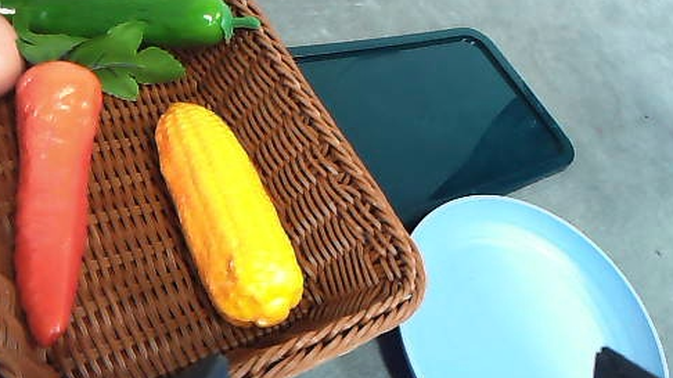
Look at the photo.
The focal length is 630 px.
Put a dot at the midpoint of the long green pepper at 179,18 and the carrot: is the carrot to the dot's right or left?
left
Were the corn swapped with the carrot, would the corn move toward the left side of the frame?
yes
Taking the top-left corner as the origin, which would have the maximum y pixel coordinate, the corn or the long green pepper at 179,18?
the corn
